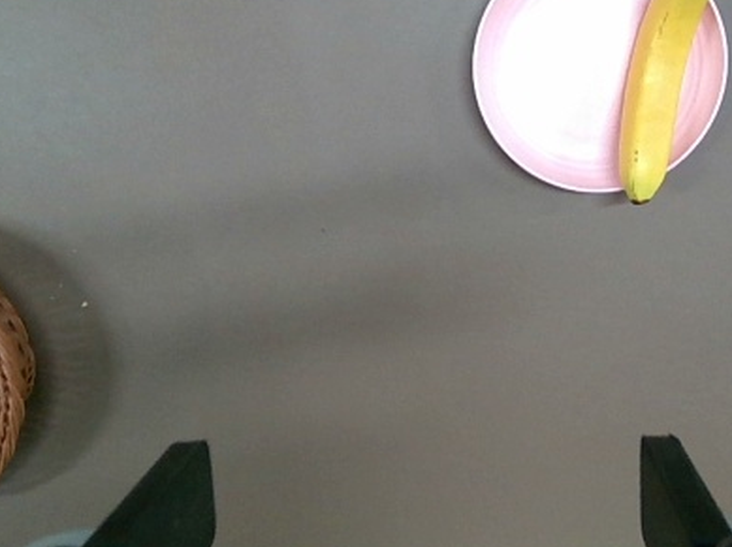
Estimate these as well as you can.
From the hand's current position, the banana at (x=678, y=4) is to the right.
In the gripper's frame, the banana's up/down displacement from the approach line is 147 millimetres up.
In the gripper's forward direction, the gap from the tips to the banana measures 375 millimetres.
